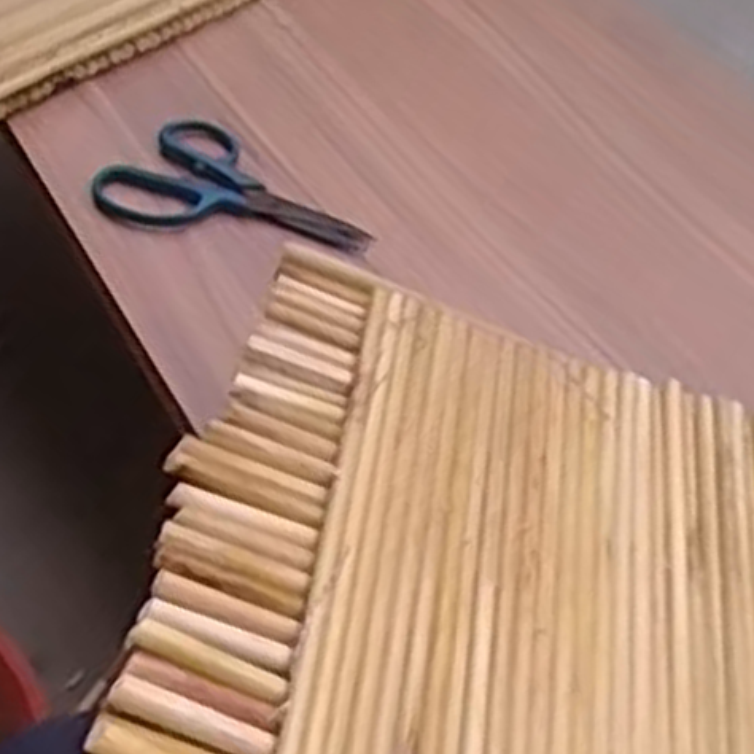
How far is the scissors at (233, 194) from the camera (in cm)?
84.5
